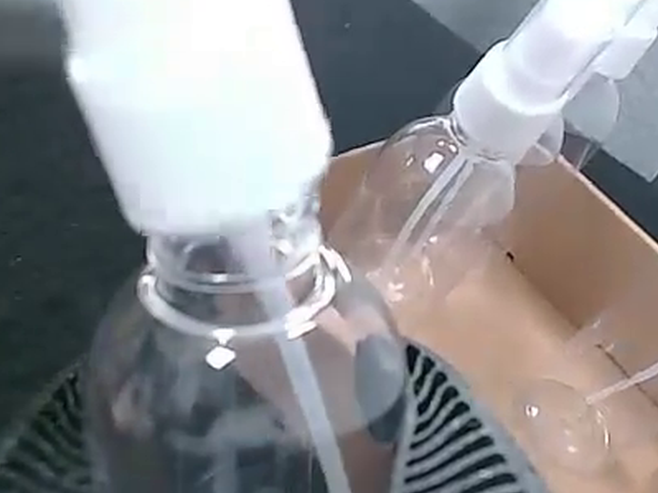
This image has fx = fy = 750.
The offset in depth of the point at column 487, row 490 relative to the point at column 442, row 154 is -4 inches.
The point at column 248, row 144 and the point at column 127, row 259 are 8 inches apart.
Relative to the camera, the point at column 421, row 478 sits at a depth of 4 inches.
